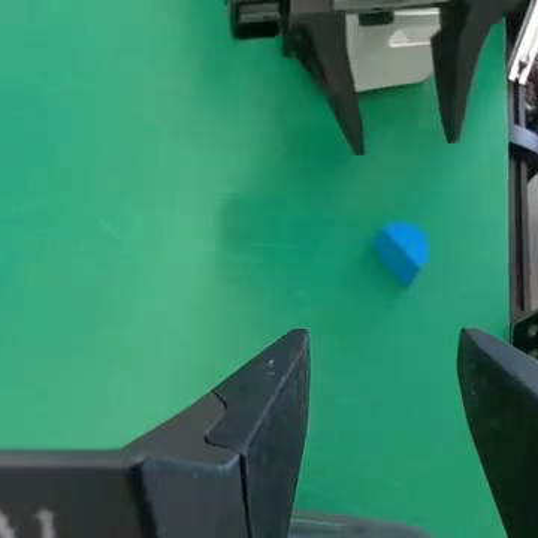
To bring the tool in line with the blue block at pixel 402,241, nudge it right.
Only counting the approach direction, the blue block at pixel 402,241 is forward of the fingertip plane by 21.3 cm.
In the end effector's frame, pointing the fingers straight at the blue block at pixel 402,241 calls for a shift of 3.1 cm to the right and 3.4 cm down.
